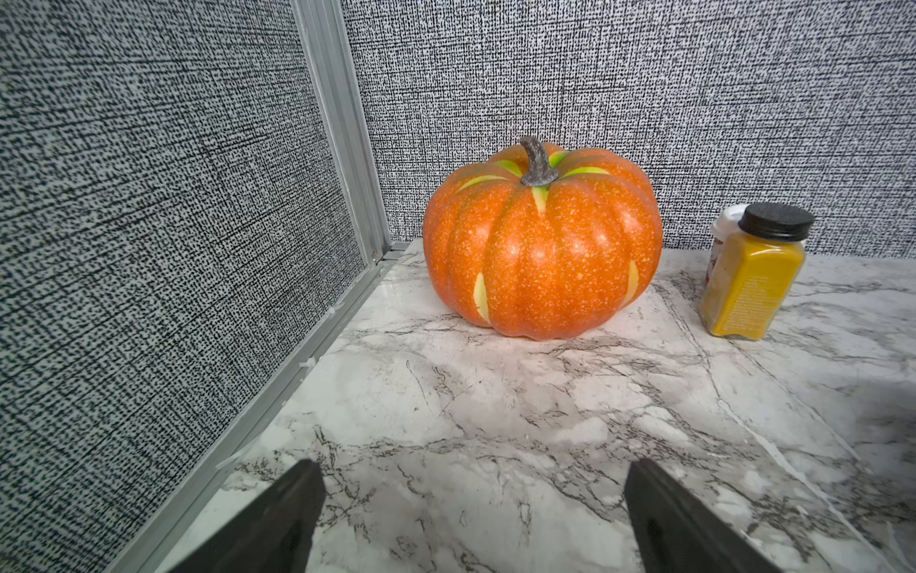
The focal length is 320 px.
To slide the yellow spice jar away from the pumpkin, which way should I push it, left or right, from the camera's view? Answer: Right
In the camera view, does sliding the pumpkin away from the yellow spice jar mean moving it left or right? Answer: Left
